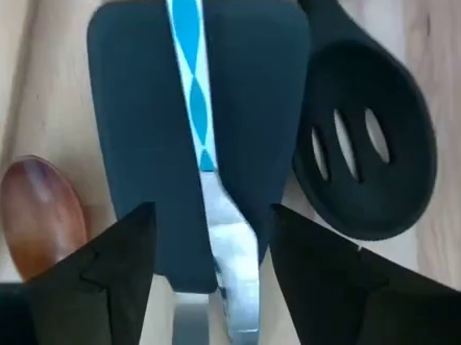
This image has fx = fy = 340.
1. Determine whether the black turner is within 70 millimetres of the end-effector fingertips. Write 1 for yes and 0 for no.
1
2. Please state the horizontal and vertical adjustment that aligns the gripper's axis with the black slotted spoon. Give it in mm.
right 68 millimetres / up 10 millimetres
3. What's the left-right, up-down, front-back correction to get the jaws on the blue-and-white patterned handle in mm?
left 7 millimetres / up 45 millimetres / forward 19 millimetres
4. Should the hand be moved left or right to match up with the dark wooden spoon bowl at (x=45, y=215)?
left
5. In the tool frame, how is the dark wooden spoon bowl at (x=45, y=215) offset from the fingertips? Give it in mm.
left 71 millimetres / down 21 millimetres / forward 36 millimetres
